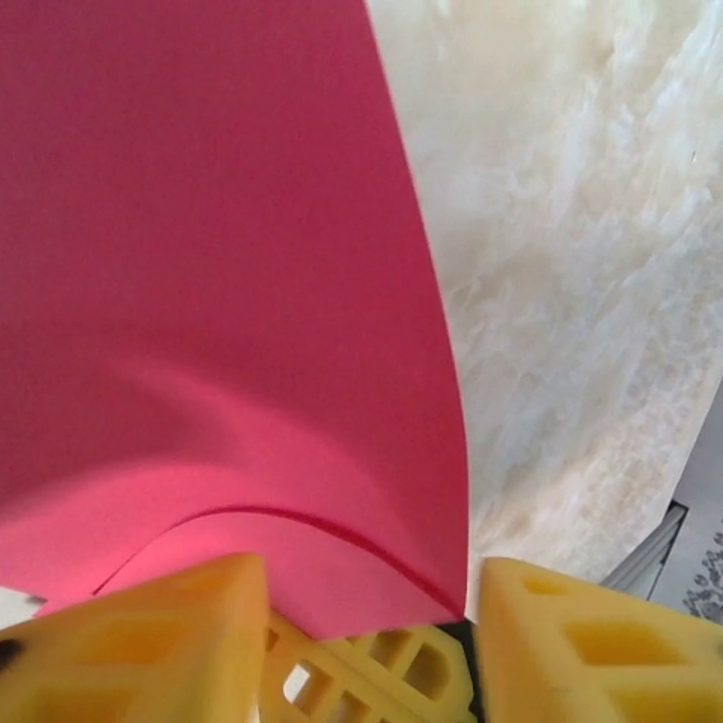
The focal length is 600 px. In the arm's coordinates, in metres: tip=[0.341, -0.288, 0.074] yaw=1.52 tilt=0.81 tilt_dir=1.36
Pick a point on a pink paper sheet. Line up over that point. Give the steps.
Pink paper sheet: pixel (67, 317)
Going straight down, the gripper lands at: (178, 424)
Gap right in the picture ≈ -0.016 m
Gap up in the picture ≈ 0.032 m
Picture right, in the arm's axes = (cos(yaw), sin(yaw)) = (cos(1.52), sin(1.52)) = (0.051, 0.999)
Picture up, in the arm's axes = (-sin(yaw), cos(yaw)) = (-0.999, 0.051)
Move = gap right * picture right + gap up * picture up = -0.016 * (0.051, 0.999) + 0.032 * (-0.999, 0.051) = (-0.033, -0.014) m
Target = tip + move = (0.341, -0.288) + (-0.033, -0.014) = (0.308, -0.302) m
Length of the move = sqrt((-0.033)^2 + (-0.014)^2) = 0.036 m
Lined up to begin with (within 0.02 m)? 0.036 >= 0.02, so no
